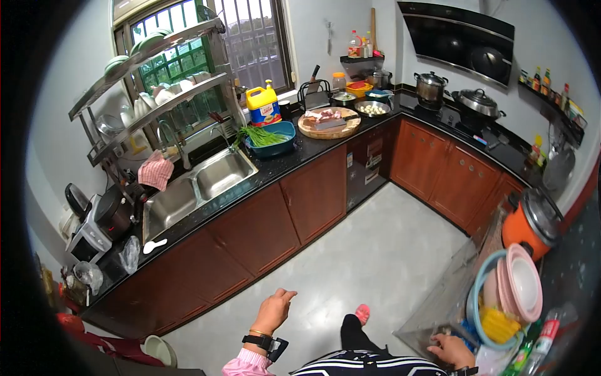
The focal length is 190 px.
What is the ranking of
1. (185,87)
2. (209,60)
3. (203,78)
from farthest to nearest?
1. (209,60)
2. (203,78)
3. (185,87)

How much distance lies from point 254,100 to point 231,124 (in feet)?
0.706

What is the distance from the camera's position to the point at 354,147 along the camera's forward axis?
1176mm

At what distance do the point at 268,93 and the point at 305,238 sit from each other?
1.016 metres

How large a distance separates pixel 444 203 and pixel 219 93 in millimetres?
1824

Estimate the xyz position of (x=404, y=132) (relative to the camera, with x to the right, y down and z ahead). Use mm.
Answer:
(668, -425, 1392)

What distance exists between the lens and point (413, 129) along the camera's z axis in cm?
129.7

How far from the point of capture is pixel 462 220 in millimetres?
1197

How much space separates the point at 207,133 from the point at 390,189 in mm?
1589

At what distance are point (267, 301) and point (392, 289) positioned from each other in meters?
1.023

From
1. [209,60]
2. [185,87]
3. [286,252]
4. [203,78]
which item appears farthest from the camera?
[286,252]

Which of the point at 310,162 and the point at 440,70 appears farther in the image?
the point at 440,70

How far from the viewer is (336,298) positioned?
1.127 m

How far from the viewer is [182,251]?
0.737m

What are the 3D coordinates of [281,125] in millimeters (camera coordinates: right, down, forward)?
(-225, -351, 1080)

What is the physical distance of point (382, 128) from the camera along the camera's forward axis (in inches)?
49.65

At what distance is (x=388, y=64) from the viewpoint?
151.5cm

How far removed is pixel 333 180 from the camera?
1215 millimetres

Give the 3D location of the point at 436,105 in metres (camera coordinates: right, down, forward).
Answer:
(0.916, -0.632, 1.230)

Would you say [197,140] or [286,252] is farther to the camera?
[286,252]

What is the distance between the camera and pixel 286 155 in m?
0.992

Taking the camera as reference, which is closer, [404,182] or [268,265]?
[268,265]

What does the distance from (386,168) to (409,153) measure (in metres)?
0.314
